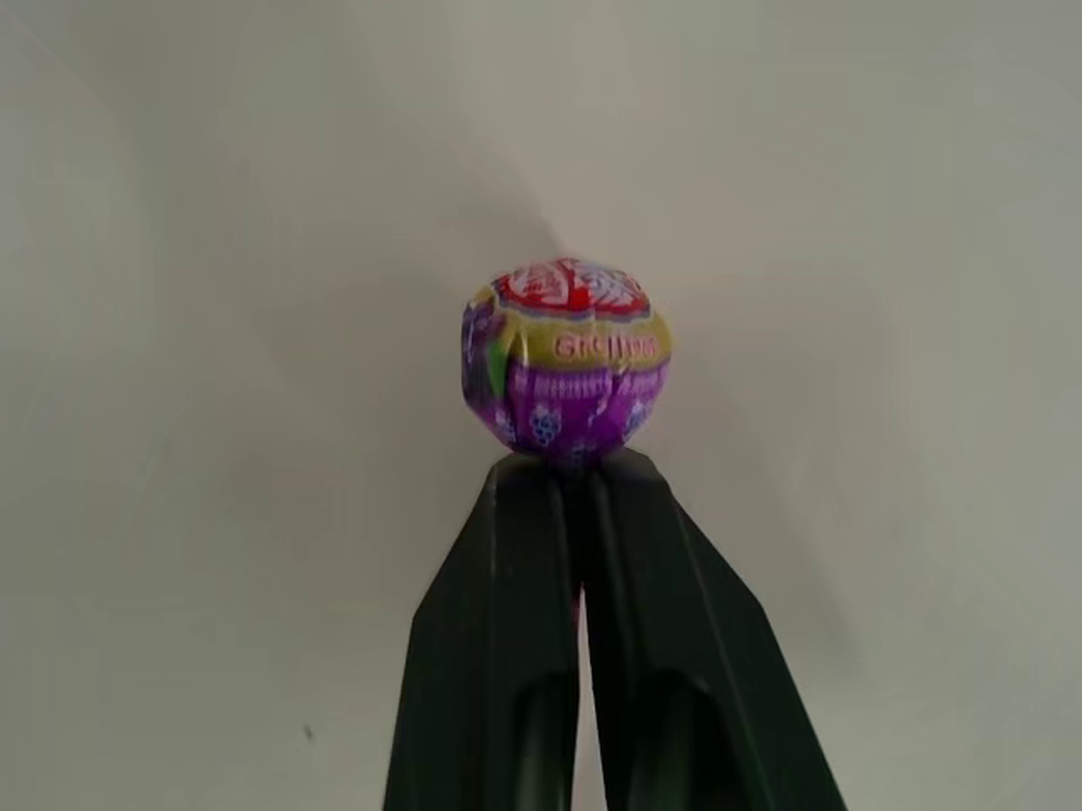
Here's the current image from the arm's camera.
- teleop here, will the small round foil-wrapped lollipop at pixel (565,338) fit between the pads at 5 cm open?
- yes
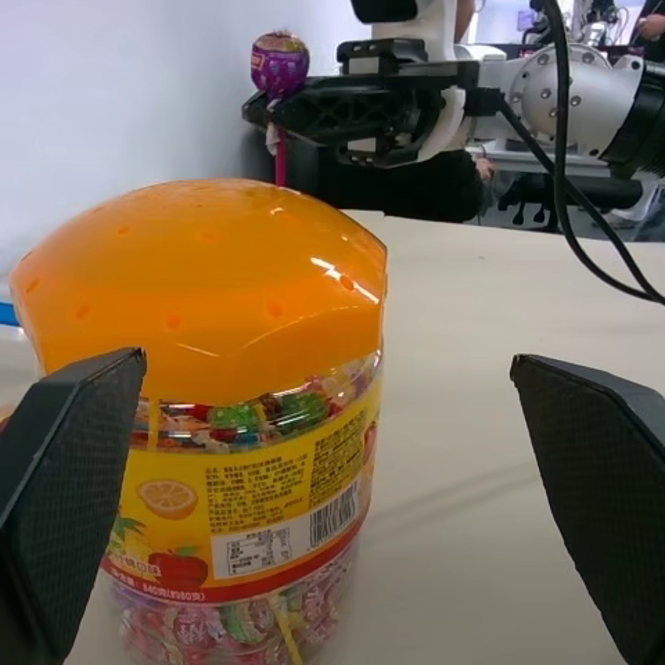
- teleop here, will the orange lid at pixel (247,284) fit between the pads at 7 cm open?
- no
